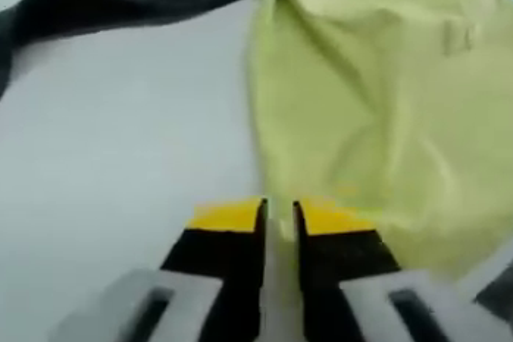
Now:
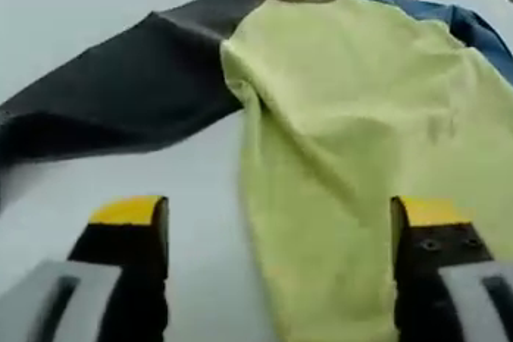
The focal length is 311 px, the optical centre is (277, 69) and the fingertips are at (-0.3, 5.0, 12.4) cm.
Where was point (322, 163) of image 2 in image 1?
[330, 43]
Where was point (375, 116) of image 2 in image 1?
[389, 9]
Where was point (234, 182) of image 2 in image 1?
[243, 50]
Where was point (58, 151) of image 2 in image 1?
[75, 27]
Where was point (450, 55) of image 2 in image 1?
out of view
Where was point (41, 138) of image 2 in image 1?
[61, 17]
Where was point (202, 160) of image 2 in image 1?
[216, 31]
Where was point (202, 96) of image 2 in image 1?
out of view
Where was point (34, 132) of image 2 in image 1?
[54, 9]
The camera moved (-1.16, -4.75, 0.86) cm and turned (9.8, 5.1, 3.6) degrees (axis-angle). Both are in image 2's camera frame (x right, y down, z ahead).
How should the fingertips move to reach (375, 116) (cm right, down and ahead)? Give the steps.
Match in image 1: (389, 9)
Lens distortion: too large to triangulate
Depth ≈ 22.8 cm
Right of the camera ≈ 7.5 cm
Down from the camera ≈ 3.6 cm
From the fingertips = (right, down, depth) − fingertips = (7.5, 3.6, 22.8) − (-0.3, 5.0, 12.4) = (7.8, -1.4, 10.4) cm
Would the fingertips close on that exact spot? no
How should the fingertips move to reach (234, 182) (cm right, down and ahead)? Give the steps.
Match in image 1: (243, 50)
Lens distortion: too large to triangulate
Depth ≈ 18.9 cm
Right of the camera ≈ -2.7 cm
Down from the camera ≈ 7.3 cm
From the fingertips = (right, down, depth) − fingertips = (-2.7, 7.3, 18.9) − (-0.3, 5.0, 12.4) = (-2.4, 2.3, 6.5) cm
Would the fingertips close on that exact spot? no
